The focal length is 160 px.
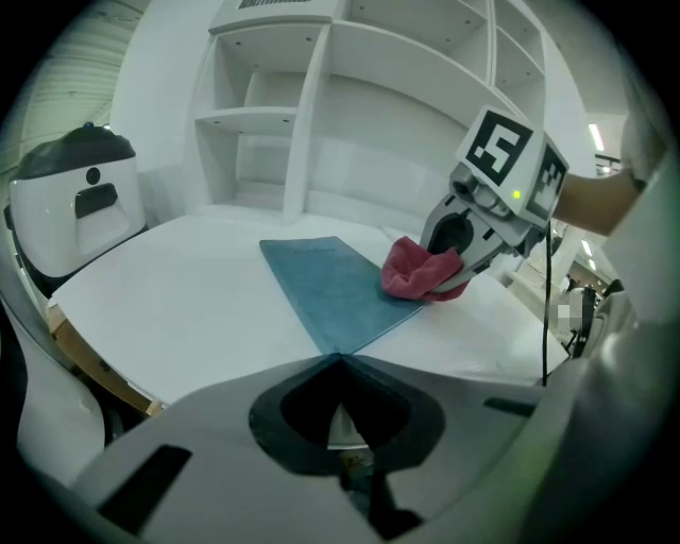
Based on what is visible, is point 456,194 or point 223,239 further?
point 223,239

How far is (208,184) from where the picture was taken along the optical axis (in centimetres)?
35.2

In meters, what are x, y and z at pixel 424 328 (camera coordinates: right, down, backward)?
(0.090, 0.059, -0.155)

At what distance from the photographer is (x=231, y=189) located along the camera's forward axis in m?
0.471

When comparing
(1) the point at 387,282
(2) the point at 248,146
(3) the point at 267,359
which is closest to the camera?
(3) the point at 267,359

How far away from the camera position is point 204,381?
7.1 centimetres

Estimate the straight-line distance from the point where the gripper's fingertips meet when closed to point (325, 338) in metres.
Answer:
0.022

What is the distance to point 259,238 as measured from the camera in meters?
0.273

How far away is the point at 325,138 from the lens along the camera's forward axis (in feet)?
1.517

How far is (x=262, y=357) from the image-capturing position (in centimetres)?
9.8

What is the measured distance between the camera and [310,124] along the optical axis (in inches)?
12.60

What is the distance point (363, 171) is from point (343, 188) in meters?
0.097

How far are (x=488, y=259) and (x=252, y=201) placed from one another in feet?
2.054

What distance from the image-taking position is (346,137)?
461mm

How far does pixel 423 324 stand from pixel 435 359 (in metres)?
0.046

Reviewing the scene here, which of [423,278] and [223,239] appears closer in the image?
[423,278]

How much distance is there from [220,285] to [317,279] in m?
0.107

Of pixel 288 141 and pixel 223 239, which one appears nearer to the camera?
pixel 223 239

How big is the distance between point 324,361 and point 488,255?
6.55 inches

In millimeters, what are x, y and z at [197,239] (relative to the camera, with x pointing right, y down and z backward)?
(-249, -59, -224)

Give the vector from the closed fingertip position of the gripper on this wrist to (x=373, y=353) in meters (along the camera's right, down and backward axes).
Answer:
(0.018, 0.010, -0.008)

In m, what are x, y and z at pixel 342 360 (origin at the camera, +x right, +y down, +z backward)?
(0.002, 0.059, -0.101)

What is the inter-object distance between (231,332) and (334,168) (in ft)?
1.952

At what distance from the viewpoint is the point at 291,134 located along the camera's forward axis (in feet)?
1.319

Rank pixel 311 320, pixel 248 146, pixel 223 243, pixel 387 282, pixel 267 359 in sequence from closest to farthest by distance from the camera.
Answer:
pixel 267 359
pixel 311 320
pixel 387 282
pixel 223 243
pixel 248 146

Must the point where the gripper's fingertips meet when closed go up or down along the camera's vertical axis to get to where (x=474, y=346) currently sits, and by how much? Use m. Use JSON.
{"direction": "down", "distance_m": 0.030}

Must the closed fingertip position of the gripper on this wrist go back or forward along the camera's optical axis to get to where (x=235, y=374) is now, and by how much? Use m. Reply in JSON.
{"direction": "back", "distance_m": 0.027}
